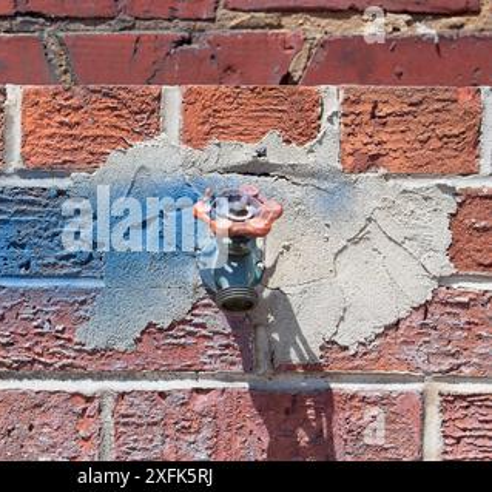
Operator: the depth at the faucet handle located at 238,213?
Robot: 1.203 m
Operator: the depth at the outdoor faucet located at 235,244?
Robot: 1.205 m
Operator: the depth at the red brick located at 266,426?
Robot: 1.245 m
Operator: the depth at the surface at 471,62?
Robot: 1.363 m
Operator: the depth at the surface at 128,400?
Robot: 1.244 m
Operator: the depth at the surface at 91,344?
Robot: 1.249 m
